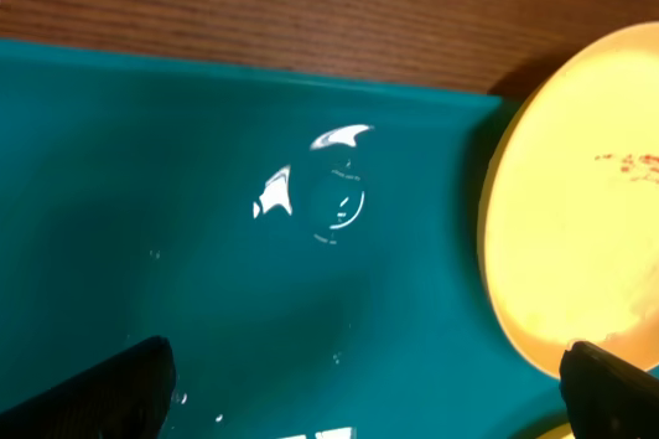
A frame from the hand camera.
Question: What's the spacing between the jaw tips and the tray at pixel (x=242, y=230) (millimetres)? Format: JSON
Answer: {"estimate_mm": 99}

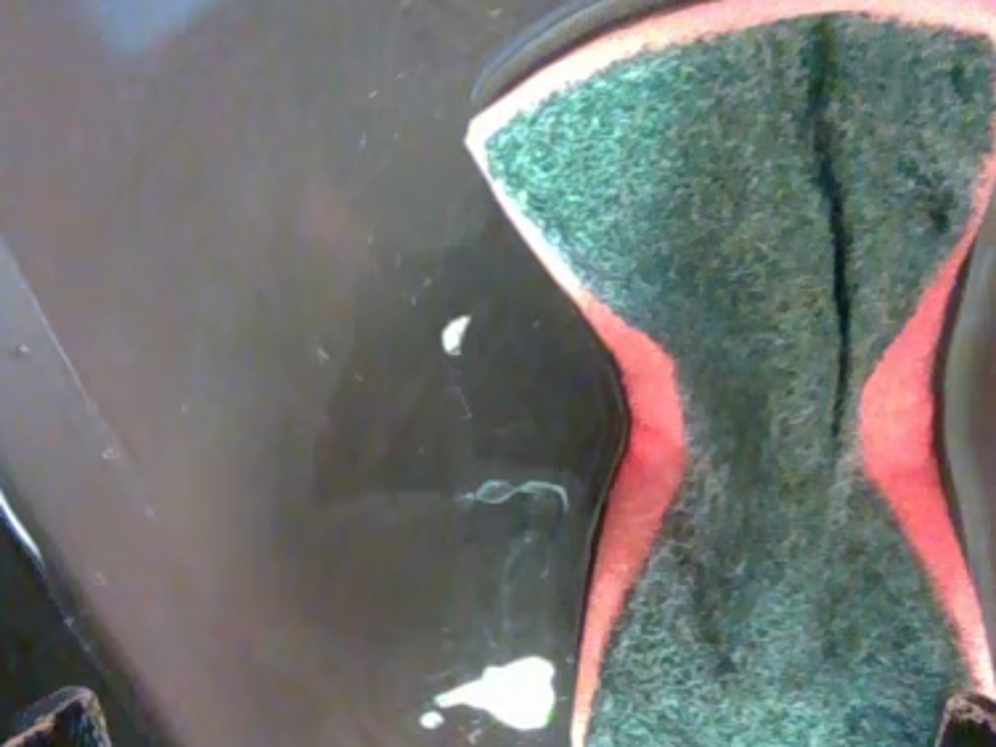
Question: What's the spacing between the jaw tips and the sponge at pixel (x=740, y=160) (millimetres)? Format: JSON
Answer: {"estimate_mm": 65}

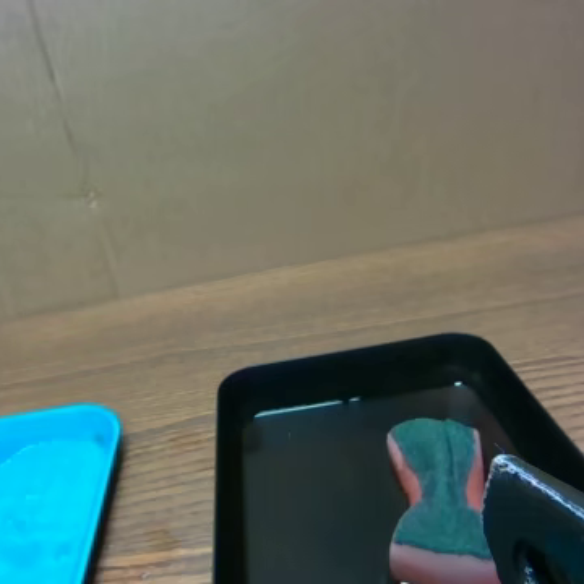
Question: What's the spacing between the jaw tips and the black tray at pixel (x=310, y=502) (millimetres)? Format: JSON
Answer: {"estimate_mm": 235}

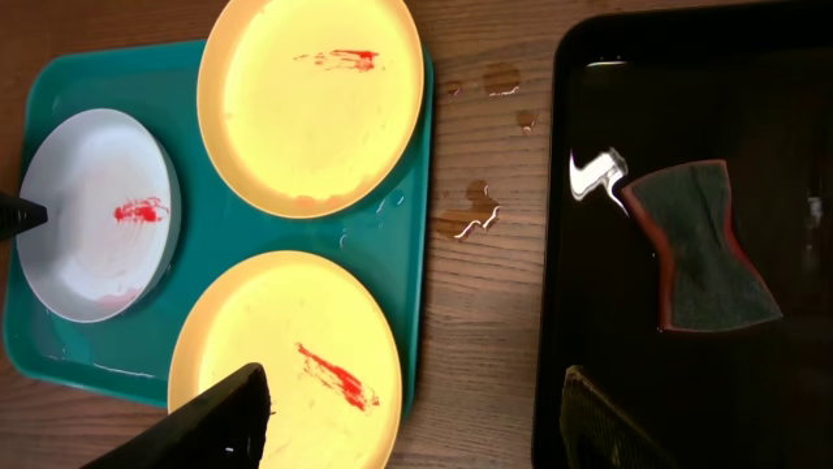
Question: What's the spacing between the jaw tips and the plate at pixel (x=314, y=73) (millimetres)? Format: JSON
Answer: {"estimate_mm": 279}

